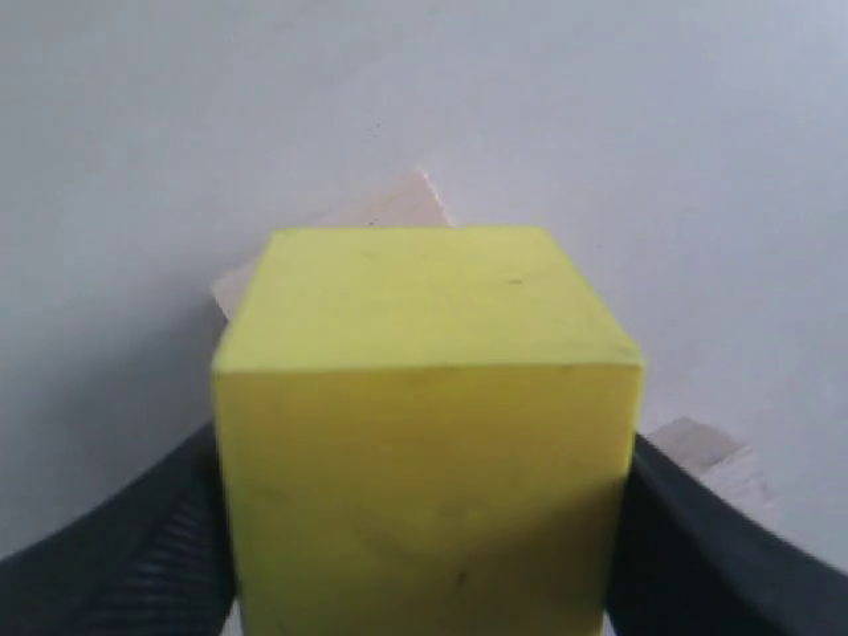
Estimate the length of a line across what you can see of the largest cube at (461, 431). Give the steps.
Physical size ≈ 5.3 cm
Edges: (219, 431), (632, 431)
Size in pixels = 632 - 219 = 413 px
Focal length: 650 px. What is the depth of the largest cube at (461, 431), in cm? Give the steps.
Distance = focal length × physical size / size in pixels = 650 × 5.3 / 413 = 8.3 cm
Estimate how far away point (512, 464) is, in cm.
8.7
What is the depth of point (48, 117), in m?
0.28
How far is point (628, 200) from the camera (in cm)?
30.3
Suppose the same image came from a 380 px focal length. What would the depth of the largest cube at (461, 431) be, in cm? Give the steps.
Distance = focal length × physical size / size in pixels = 380 × 5.3 / 413 = 4.9 cm
